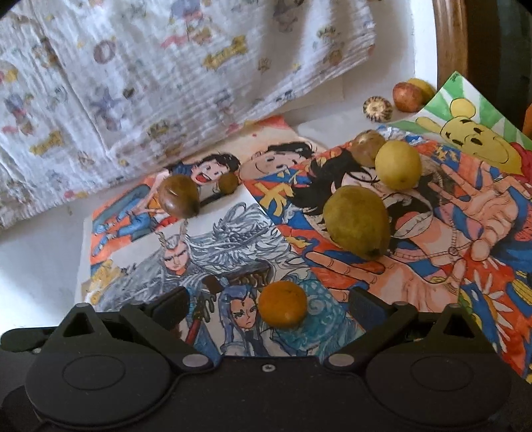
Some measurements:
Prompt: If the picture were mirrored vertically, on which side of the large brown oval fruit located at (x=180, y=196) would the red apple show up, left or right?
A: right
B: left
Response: A: right

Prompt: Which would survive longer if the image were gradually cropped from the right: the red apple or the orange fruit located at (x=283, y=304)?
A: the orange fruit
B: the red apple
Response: A: the orange fruit

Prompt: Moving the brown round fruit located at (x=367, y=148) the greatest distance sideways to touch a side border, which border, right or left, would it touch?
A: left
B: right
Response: A: left

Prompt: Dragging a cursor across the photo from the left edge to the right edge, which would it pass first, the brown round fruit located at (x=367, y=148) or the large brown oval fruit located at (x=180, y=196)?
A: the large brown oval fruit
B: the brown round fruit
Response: A: the large brown oval fruit

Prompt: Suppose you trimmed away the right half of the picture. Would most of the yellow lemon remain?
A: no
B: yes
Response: A: no

